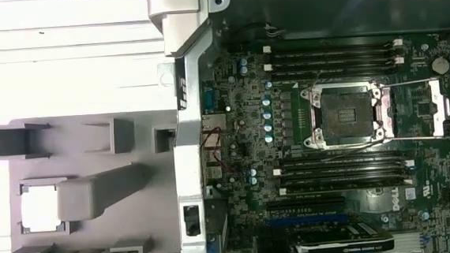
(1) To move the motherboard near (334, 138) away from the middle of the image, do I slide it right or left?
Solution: right
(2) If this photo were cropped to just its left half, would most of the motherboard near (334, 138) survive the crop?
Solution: no
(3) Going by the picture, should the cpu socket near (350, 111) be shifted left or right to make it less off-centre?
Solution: left
